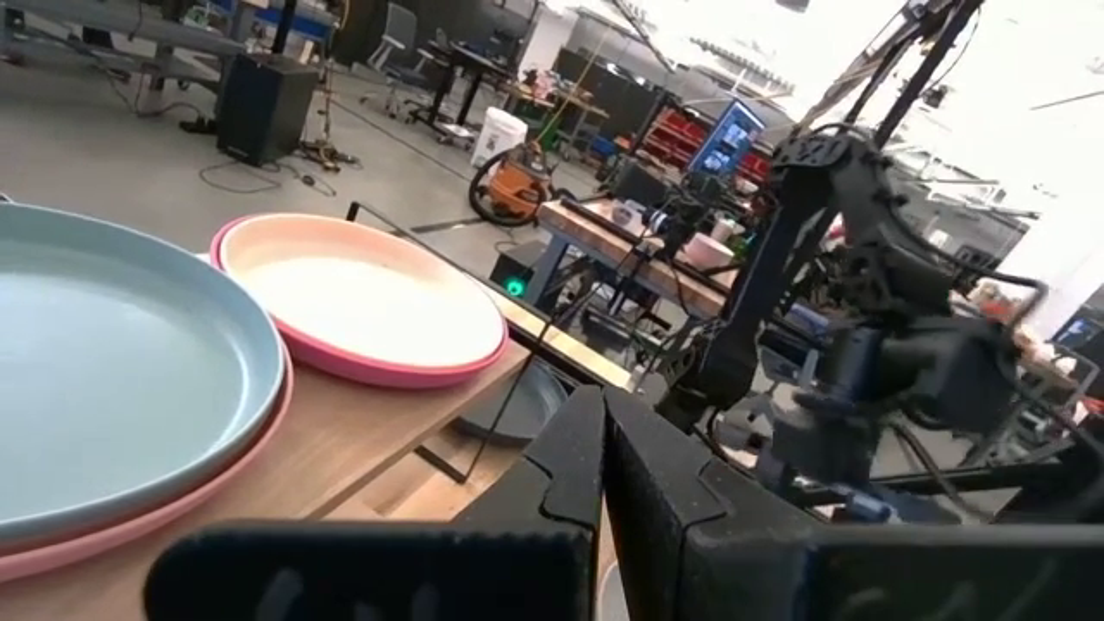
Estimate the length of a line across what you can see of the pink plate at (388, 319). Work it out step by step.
Actual size ≈ 18.4 cm
Edges: (211, 253), (502, 350)
Apparent size = √((502 - 211)² + (350 - 253)²) = 307 px
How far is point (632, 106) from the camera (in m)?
4.992
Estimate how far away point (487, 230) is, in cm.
403.0
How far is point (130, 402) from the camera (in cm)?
21.2
